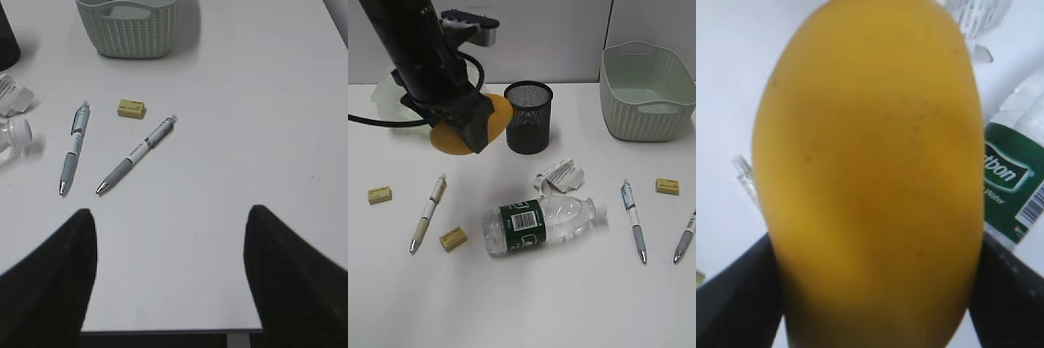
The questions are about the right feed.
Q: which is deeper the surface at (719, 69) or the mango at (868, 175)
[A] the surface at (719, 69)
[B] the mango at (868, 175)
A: [A]
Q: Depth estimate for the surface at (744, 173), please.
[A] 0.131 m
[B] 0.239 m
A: [B]
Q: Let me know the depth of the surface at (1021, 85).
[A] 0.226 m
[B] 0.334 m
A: [A]
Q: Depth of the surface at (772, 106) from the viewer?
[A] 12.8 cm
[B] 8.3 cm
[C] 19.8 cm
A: [B]
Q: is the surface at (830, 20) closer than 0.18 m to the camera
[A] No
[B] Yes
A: [B]
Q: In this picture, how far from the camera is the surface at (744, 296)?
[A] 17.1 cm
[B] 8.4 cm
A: [B]
